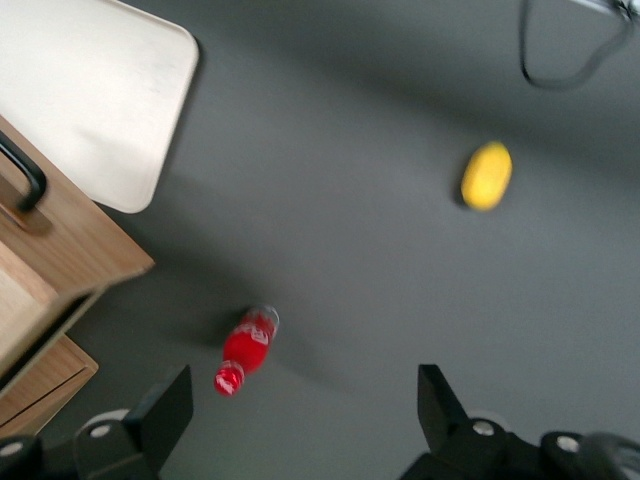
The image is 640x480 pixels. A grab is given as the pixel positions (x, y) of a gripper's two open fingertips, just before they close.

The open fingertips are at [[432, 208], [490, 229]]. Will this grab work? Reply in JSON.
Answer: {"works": false, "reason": "misses"}

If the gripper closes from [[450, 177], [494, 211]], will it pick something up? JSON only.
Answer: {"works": true}

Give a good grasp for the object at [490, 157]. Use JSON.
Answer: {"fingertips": [[457, 162], [506, 193]]}

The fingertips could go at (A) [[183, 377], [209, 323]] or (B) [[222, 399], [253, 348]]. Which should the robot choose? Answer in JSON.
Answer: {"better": "B", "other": "misses"}

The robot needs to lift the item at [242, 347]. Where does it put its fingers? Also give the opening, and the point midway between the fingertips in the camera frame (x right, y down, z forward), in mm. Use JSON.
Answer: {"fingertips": [[211, 354], [256, 385]], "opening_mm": 61, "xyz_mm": [-101, 145, 430]}

